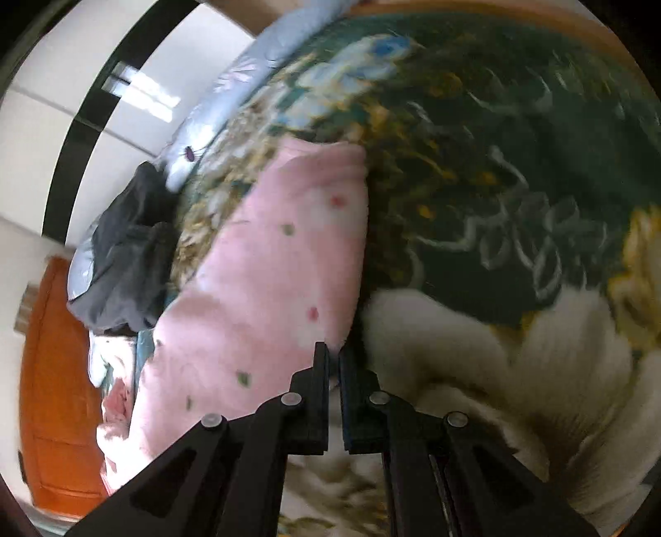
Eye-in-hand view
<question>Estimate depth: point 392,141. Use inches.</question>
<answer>It's 5.8in away.</answer>
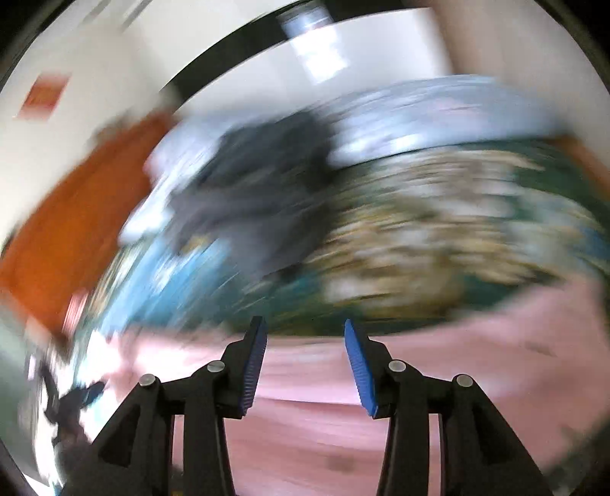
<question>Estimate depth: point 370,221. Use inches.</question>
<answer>It's 14.1in away.</answer>
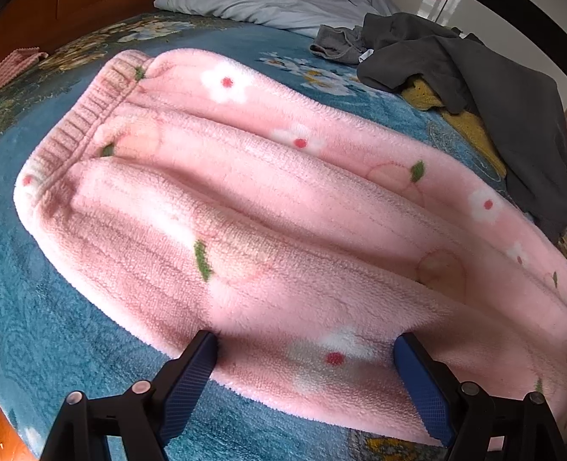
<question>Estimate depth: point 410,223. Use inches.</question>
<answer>It's 5.3in away.</answer>
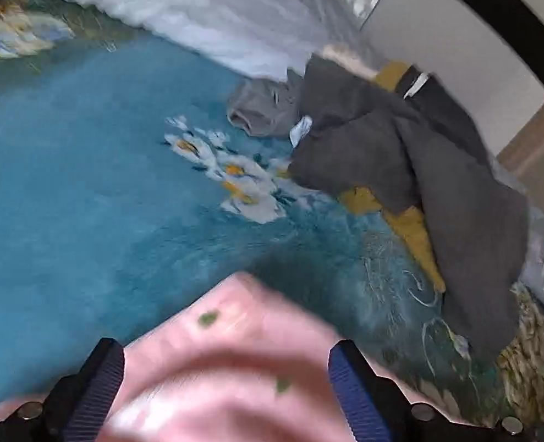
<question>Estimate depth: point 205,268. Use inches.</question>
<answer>It's 11.4in away.</answer>
